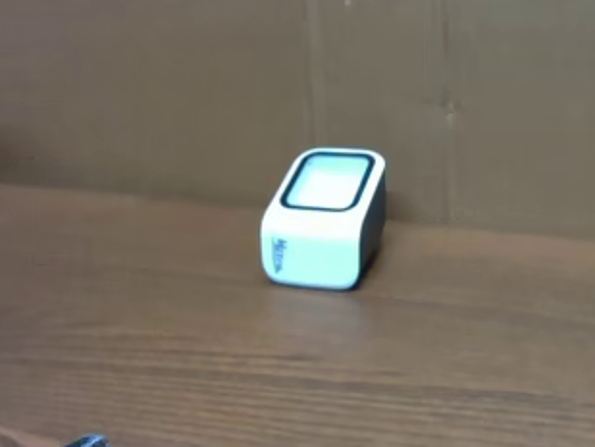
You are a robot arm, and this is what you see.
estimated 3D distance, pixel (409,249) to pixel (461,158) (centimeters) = 10.8
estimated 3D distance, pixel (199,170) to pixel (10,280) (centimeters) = 24.1
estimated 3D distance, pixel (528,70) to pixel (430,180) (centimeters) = 15.0
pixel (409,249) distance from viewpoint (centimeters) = 60.0
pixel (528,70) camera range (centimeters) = 55.2
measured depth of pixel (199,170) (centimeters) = 78.4
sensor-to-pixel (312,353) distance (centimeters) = 45.9
